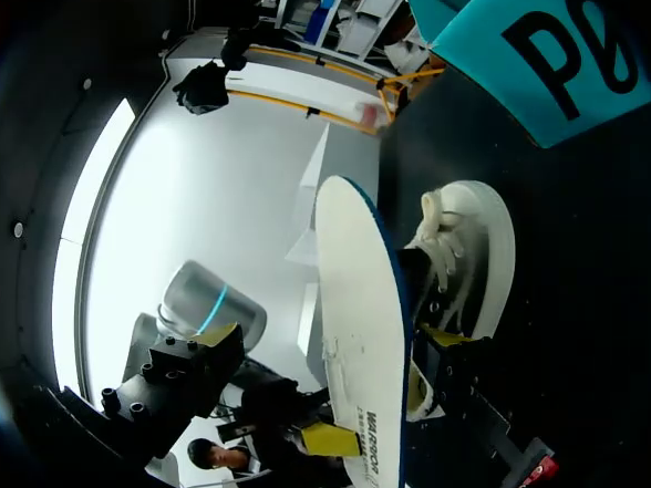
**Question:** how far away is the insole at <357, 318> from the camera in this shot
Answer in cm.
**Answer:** 12.1 cm.

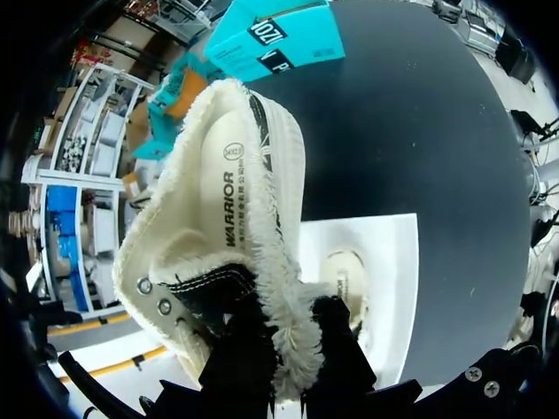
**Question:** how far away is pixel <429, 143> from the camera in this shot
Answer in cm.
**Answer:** 23.5 cm.

